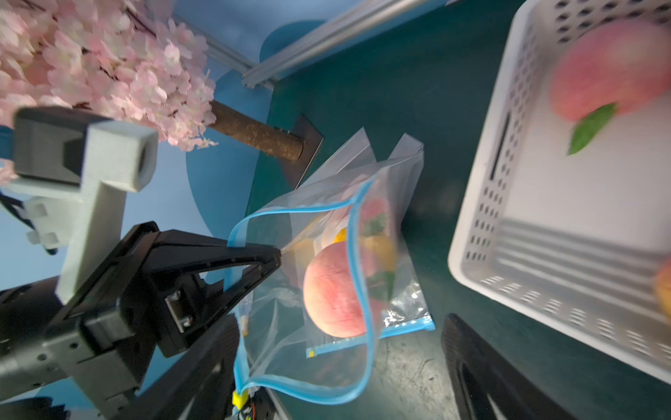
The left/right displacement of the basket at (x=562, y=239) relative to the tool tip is 217 mm to the right.
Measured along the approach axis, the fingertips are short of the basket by 124 mm.
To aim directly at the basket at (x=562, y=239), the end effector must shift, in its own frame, down.
